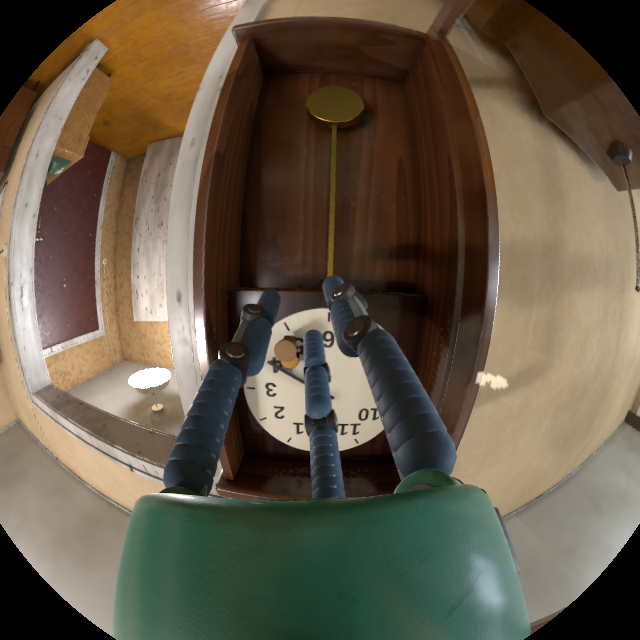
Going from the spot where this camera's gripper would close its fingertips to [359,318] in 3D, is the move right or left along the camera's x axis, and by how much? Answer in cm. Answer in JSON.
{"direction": "right", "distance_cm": 2.7}

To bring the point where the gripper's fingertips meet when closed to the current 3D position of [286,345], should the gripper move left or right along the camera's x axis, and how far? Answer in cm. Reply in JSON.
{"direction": "left", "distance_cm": 2.3}

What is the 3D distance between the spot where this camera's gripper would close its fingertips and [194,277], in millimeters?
125

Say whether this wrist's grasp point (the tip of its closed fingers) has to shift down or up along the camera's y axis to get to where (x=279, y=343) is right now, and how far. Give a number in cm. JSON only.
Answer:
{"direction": "down", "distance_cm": 2.7}

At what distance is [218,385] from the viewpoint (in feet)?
0.256

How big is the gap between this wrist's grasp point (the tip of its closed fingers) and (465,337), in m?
0.146

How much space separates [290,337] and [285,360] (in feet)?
0.092

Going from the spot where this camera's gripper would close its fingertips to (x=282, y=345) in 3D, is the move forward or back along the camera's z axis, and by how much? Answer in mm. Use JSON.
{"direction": "forward", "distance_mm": 60}

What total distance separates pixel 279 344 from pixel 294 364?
0.047 metres

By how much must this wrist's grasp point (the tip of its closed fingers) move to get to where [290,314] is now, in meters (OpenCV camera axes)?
(-0.025, -0.003, 0.102)

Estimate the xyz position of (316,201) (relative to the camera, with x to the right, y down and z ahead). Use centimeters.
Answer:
(-0.5, -16.4, 28.7)

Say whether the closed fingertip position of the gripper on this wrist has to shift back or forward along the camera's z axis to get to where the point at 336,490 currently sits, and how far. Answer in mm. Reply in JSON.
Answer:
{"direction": "back", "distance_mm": 81}

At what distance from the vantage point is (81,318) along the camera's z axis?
1.380 metres

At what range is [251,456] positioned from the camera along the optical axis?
1.017 ft

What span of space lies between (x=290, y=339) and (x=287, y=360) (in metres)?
0.022

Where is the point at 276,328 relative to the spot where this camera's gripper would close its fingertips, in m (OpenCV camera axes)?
(-0.042, 0.013, 0.105)

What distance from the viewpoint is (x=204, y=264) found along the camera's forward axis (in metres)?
0.200

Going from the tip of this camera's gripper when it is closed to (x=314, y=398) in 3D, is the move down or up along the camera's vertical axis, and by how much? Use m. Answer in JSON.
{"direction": "down", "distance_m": 0.048}

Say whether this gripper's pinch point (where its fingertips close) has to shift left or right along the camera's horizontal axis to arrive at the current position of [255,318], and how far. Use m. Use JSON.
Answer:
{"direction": "left", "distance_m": 0.027}

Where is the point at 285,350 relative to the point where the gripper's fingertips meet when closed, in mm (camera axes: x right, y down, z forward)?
(-24, 34, 61)
